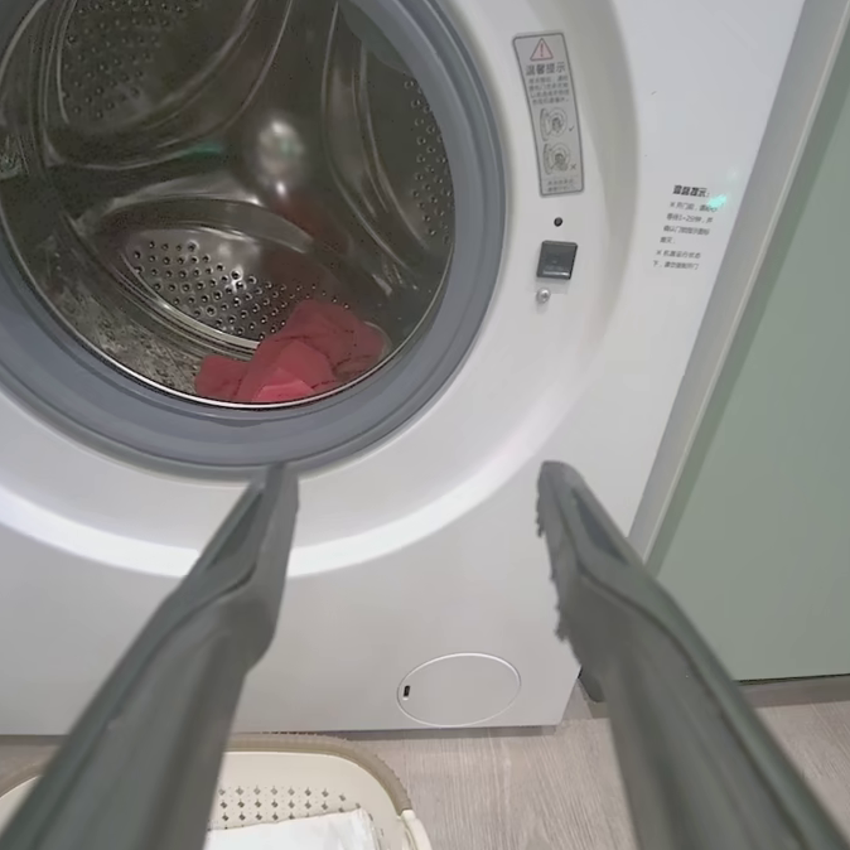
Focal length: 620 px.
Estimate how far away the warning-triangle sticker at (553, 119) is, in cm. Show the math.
Real size ≈ 8.2 cm
Edges: (538, 34), (567, 194)
Size in pixels = √((567 − 538)² + (194 − 34)²) = 163 px
Distance from the camera = focal length × real size / size in pixels = 620 × 8.2 / 163 = 31.2 cm
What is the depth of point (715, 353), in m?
0.410
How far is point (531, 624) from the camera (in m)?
0.520
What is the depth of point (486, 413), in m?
0.424
